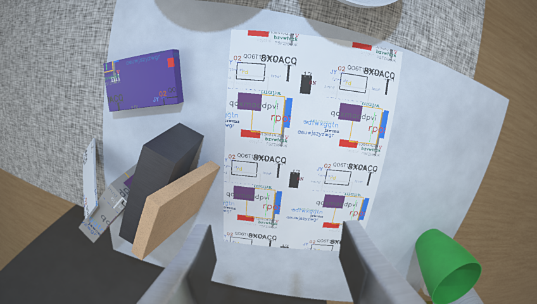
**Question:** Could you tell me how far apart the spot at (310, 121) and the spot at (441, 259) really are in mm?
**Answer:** 264 mm

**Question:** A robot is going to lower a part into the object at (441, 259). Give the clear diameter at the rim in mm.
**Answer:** 83 mm

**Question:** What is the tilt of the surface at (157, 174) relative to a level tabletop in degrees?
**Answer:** 0 deg

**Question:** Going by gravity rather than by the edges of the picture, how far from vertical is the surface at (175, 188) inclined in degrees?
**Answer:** 0 deg

